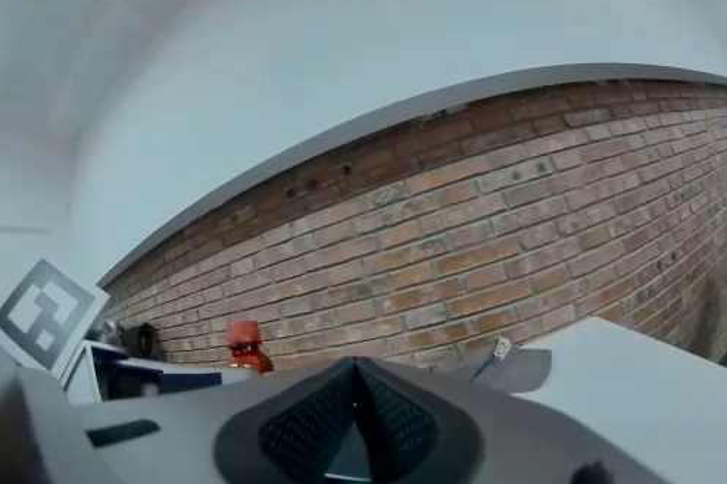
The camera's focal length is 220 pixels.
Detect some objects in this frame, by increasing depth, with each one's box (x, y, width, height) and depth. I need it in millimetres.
red bottle: [227, 321, 47, 54], 172 mm
gray mat: [436, 340, 116, 54], 361 mm

